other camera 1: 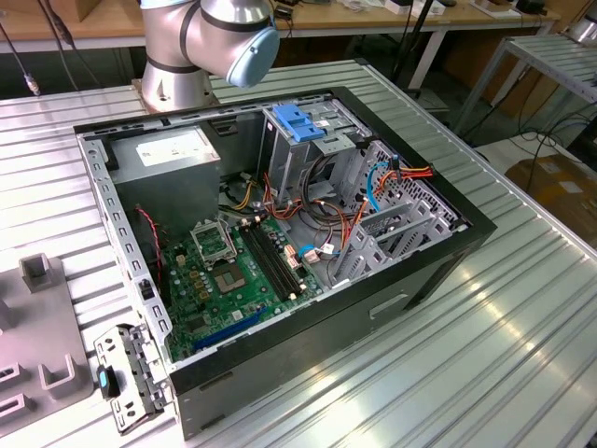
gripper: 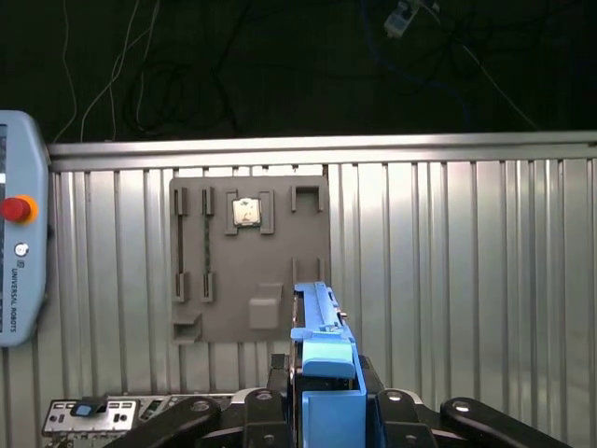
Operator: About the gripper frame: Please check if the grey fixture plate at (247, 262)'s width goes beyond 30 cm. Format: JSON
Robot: {"result": false}
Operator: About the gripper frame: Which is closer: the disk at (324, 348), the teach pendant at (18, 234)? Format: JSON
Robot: {"result": "disk"}
